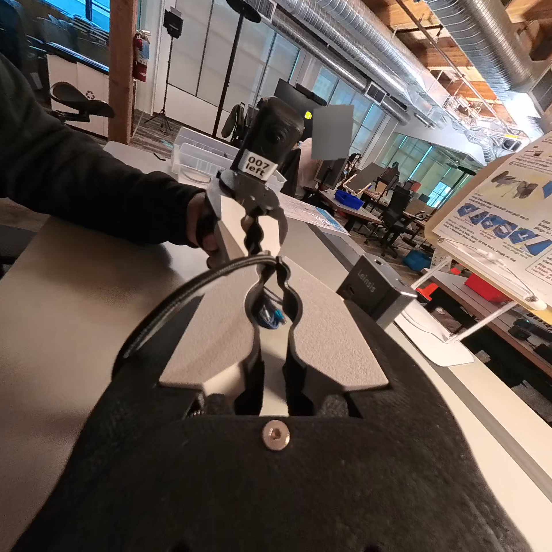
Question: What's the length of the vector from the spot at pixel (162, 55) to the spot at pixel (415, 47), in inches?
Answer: 194.1

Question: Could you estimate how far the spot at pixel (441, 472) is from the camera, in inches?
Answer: 1.8

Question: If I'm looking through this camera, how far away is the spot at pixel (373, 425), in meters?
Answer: 0.053

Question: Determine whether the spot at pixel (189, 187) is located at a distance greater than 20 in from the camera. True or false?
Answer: False.

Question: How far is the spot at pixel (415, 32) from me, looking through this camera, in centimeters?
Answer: 417.7

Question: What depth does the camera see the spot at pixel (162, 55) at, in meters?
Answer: 4.511

